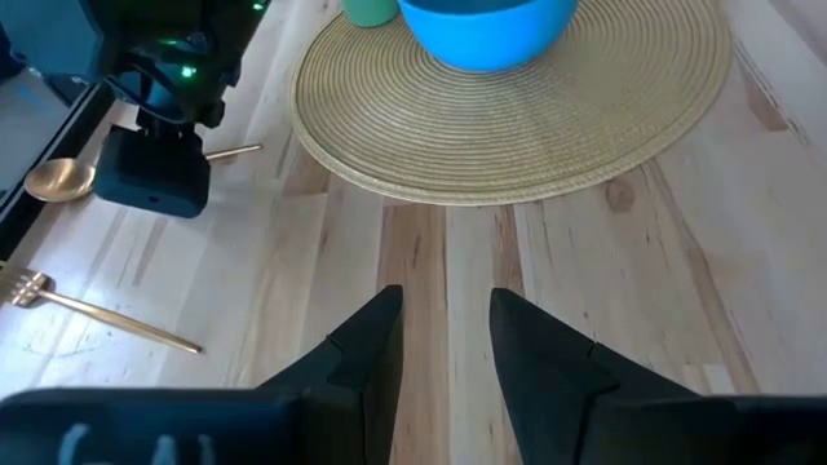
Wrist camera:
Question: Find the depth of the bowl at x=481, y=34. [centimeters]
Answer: ~29.7cm

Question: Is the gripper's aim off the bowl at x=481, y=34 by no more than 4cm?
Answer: no

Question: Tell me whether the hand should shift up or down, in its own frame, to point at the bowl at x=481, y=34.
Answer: up

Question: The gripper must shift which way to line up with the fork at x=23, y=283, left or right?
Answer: left

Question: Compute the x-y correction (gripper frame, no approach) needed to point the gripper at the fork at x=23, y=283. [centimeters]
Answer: left: 31.8cm / down: 8.9cm

